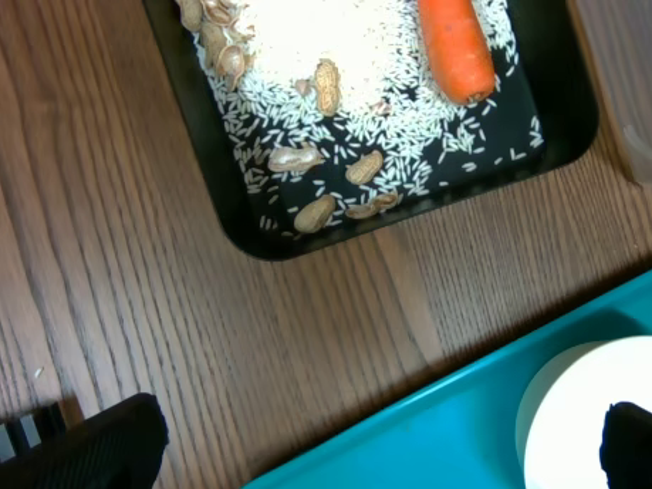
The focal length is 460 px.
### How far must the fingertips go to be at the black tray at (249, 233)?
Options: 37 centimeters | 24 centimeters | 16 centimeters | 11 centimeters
16 centimeters

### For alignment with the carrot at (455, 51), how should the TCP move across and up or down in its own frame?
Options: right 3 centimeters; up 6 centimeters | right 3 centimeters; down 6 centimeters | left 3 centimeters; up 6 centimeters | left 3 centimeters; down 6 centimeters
right 3 centimeters; up 6 centimeters

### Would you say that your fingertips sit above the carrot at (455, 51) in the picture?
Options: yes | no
no

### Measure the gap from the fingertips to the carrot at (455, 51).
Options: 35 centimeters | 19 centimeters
19 centimeters

